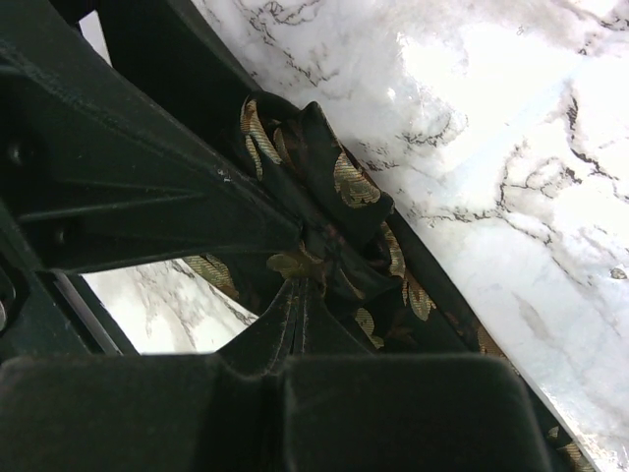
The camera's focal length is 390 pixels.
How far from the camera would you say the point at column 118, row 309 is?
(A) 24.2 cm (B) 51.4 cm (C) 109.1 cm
A
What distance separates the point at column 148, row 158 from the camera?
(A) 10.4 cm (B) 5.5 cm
A
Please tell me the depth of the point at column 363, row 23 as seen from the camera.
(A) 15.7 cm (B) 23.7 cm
A
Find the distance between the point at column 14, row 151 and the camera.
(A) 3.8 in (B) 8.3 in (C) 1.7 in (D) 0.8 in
A
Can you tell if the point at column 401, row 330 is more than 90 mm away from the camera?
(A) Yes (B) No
A
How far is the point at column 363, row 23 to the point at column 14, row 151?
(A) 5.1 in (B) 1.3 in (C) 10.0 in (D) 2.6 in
A
